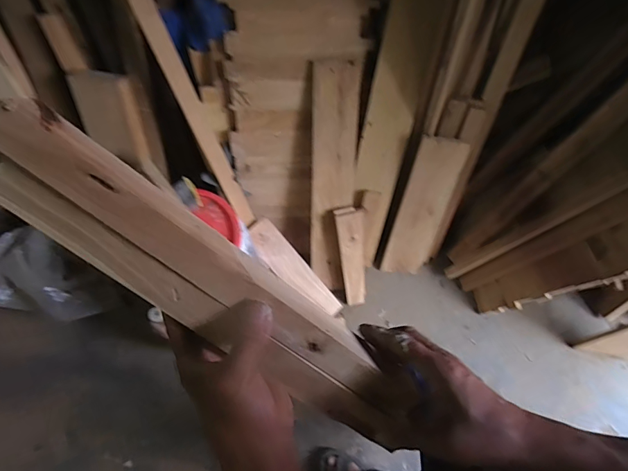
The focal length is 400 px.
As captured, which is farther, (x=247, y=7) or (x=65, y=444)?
(x=65, y=444)

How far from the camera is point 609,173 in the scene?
1.00 meters

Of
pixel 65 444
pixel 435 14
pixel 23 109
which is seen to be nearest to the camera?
pixel 23 109

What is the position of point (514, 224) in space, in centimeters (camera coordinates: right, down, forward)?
(62.5, -3.3, 123.7)

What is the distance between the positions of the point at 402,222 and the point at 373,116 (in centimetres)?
36.7

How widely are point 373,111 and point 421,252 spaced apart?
1.726ft

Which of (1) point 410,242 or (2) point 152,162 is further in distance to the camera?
(1) point 410,242

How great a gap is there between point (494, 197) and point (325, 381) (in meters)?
1.08

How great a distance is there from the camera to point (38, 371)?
4.075 ft

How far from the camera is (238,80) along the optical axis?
103.6 cm

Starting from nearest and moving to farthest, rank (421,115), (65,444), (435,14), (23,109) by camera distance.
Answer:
(23,109) → (435,14) → (421,115) → (65,444)

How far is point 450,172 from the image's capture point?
1.11 meters

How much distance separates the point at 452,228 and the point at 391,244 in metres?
0.22

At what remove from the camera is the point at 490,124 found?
1.09m

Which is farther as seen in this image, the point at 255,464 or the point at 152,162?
the point at 152,162

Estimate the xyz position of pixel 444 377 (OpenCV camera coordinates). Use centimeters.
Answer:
(11.1, 12.0, 33.7)

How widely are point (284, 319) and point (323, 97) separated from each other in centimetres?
83.2

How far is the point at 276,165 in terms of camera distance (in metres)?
1.21

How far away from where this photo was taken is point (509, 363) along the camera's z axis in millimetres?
1324

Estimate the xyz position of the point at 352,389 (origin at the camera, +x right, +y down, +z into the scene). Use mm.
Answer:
(35, 142, 366)

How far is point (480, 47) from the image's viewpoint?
95.6 centimetres

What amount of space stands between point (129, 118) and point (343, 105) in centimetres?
56.9

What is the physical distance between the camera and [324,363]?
355mm
